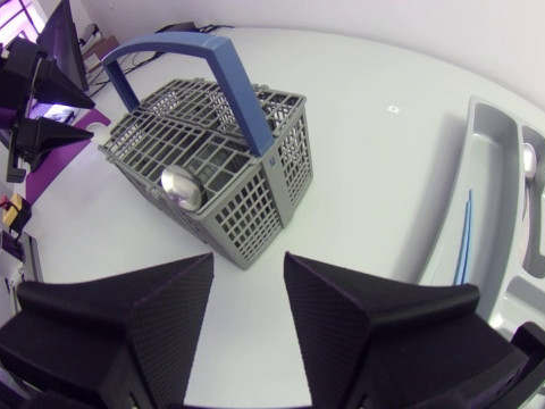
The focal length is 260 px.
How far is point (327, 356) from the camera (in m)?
0.076
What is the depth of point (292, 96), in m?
0.228
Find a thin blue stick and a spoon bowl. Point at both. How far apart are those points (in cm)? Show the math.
Thin blue stick: at (466, 232), depth ≈ 20.8 cm
Spoon bowl: at (178, 186), depth ≈ 16.9 cm
Gap in the image plane ≈ 28.7 cm
Depth gap = 20.8 − 16.9 = 3.9 cm
Straight-line distance = √(gap in the image plane² + depth gap²) = √(28.7² + 3.9²) = 29.0 cm
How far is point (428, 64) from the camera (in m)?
0.408
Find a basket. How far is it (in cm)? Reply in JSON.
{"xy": [211, 159], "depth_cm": 20.6}
